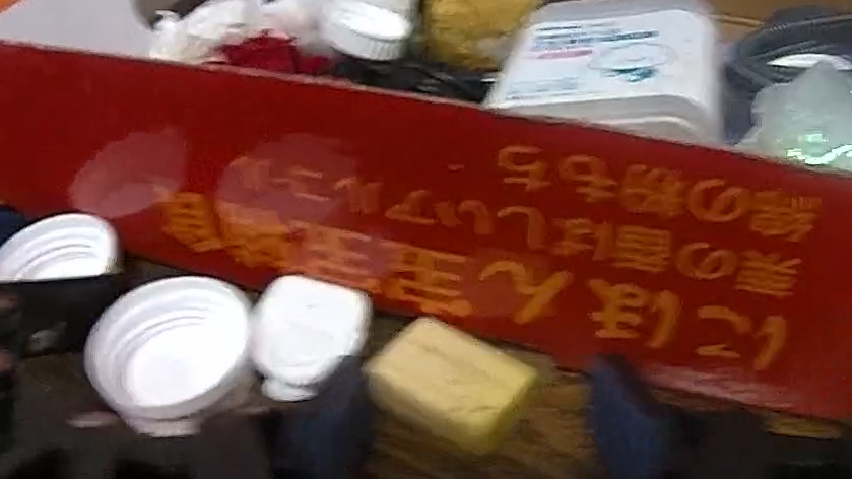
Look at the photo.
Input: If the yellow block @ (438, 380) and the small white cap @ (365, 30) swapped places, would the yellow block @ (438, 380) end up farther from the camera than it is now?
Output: Yes.
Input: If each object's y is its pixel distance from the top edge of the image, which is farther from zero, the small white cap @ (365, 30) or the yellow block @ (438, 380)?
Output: The yellow block.
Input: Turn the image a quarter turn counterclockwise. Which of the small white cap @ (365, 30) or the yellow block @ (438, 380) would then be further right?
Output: The yellow block.
